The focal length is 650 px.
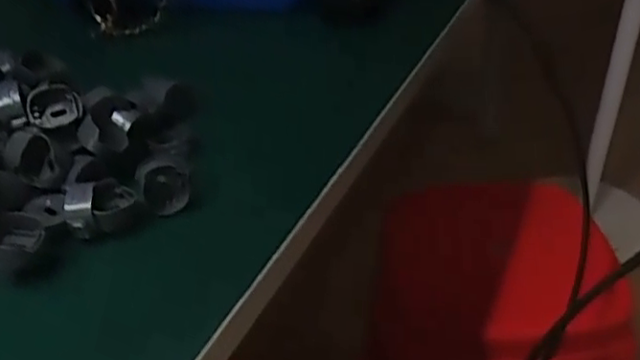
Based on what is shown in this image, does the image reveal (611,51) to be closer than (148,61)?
No

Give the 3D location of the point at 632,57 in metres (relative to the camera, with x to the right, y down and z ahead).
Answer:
(0.590, -0.230, 1.232)

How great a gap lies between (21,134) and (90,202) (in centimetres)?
6.9

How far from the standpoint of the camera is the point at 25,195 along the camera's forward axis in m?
0.349

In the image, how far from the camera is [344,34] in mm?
636

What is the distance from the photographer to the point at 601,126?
4.473 ft

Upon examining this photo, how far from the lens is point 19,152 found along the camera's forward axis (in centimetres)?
35.4

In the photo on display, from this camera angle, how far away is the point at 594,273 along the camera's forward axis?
855 millimetres

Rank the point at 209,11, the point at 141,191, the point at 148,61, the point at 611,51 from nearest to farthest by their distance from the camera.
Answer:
the point at 141,191, the point at 148,61, the point at 209,11, the point at 611,51

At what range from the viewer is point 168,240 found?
0.359 meters

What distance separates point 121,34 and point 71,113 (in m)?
0.222

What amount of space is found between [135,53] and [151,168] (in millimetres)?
267

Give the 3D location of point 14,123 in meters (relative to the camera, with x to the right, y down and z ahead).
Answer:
(-0.169, -0.031, 0.362)

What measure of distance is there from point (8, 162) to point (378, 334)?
0.666 meters

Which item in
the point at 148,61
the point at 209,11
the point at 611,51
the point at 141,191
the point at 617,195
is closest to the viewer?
the point at 141,191

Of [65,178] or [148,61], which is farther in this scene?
[148,61]

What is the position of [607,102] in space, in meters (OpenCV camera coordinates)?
(0.581, -0.156, 1.318)

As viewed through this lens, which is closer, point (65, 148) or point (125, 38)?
point (65, 148)

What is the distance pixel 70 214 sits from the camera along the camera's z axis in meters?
0.332

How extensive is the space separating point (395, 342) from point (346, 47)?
469 mm

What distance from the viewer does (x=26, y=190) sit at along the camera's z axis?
351 millimetres

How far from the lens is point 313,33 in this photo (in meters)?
0.647

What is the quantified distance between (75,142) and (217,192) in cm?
8.5
